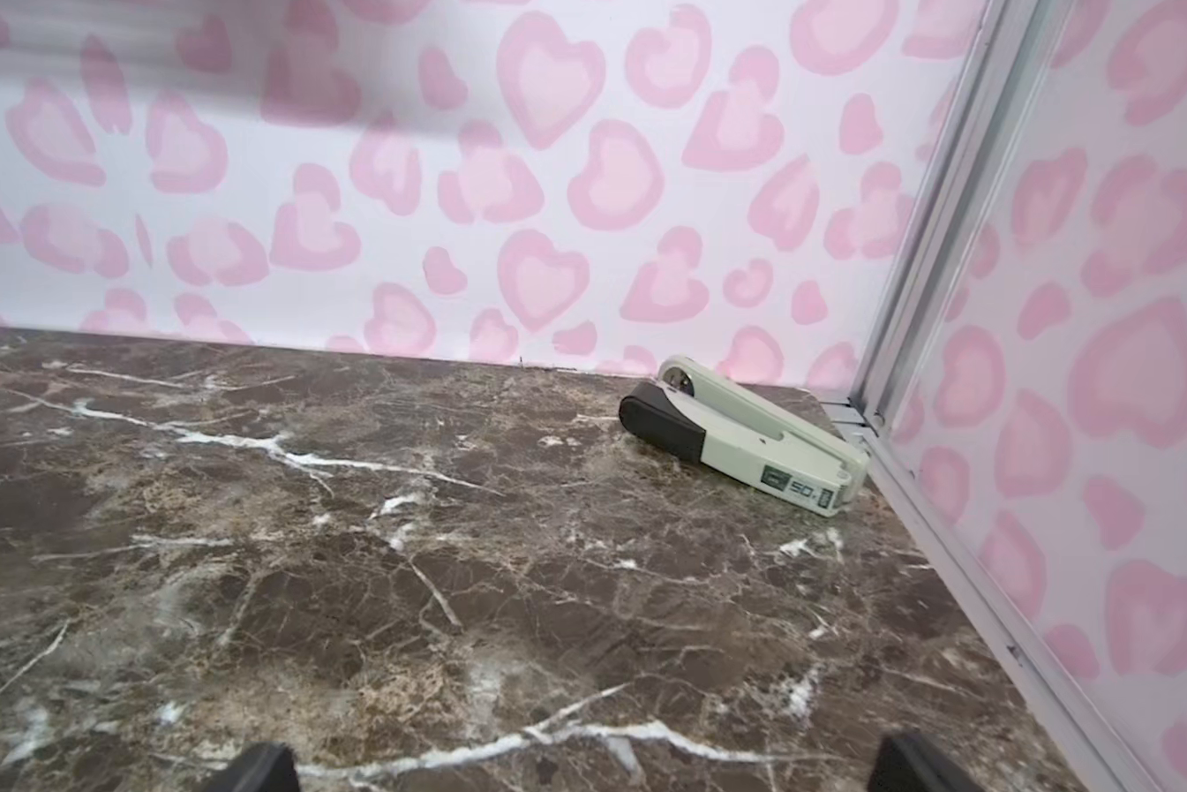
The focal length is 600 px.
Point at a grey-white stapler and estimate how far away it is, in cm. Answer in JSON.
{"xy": [751, 444], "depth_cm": 35.9}
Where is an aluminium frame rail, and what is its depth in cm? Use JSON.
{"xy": [963, 182], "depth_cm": 42.2}
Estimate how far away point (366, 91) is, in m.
0.413
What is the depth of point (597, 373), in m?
0.471
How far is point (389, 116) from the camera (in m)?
0.421
